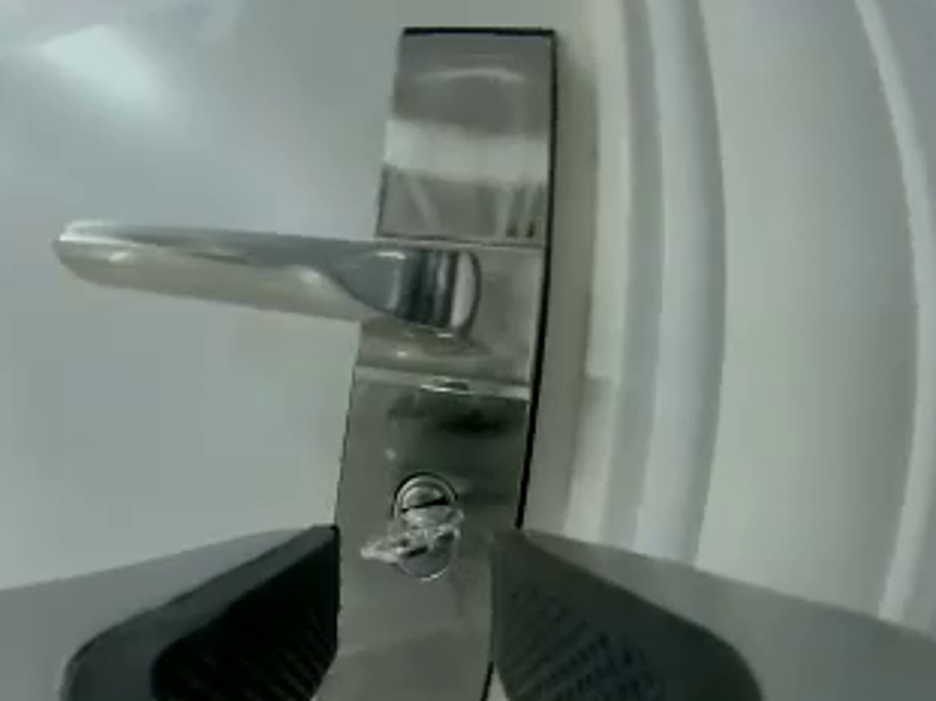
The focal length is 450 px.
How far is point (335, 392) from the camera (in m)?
0.174
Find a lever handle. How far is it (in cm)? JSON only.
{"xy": [326, 278], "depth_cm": 10.8}
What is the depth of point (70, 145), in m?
0.225
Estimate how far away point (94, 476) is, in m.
0.190
